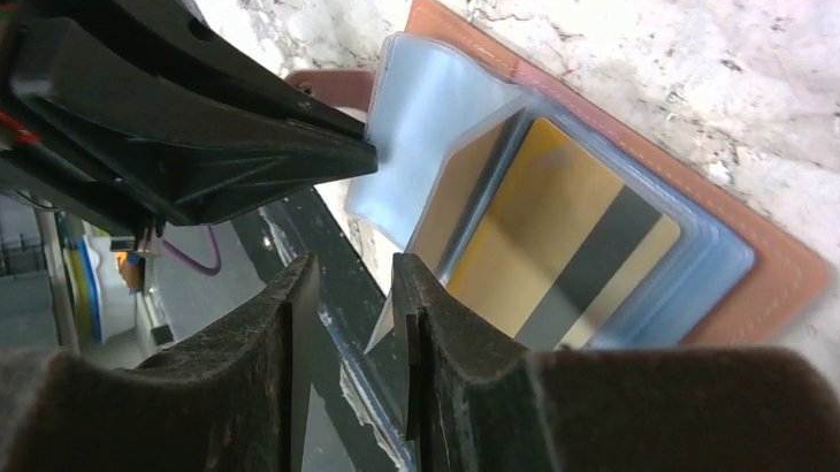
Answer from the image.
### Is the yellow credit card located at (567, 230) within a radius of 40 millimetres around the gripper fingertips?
no

